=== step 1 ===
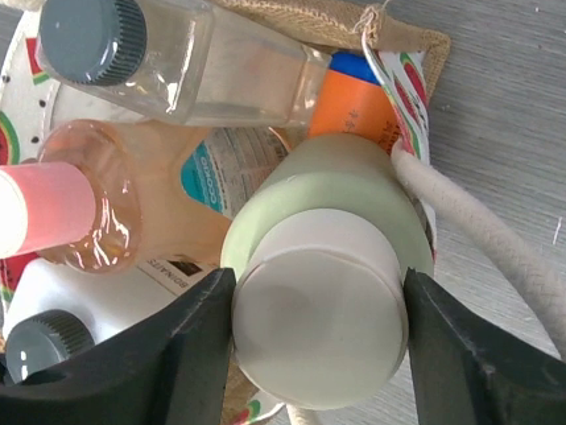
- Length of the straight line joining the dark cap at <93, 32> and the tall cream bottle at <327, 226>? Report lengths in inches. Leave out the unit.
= 4
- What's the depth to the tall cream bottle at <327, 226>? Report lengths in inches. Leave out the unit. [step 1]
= 5
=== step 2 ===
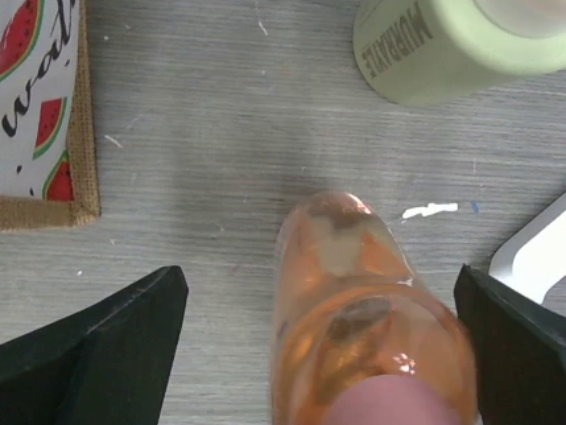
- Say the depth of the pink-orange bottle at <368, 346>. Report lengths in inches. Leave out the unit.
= 4
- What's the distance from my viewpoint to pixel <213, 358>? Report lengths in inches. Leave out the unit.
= 11
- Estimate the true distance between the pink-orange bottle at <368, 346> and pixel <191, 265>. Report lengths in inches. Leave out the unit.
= 8
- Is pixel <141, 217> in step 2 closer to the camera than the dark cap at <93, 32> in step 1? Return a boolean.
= False
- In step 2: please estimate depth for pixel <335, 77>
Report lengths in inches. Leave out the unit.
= 11
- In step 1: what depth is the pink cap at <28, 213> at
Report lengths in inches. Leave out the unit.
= 7
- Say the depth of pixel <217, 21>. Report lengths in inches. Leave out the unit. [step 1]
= 7
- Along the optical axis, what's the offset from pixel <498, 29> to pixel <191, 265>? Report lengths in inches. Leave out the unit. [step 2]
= 5
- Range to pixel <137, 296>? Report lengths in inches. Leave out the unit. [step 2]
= 5
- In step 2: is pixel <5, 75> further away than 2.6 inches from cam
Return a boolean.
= True
